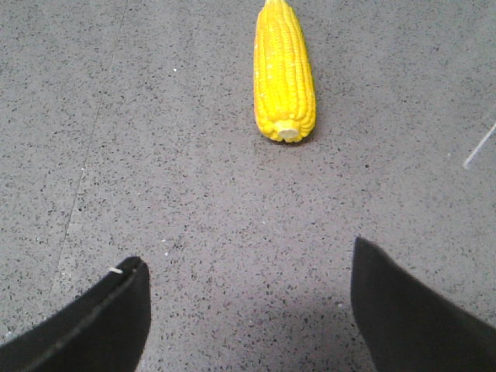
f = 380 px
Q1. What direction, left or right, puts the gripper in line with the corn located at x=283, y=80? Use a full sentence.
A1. From the hand's current position, the corn located at x=283, y=80 is to the right.

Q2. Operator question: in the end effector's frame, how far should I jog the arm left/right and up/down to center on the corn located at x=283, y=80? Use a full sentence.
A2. The alignment correction needed for the corn located at x=283, y=80 in the end effector's frame is 1.0 inches right and 1.4 inches up.

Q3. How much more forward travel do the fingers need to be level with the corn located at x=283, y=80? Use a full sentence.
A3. In the gripper's forward direction, the gap from the tips to the corn located at x=283, y=80 measures 8.7 inches.

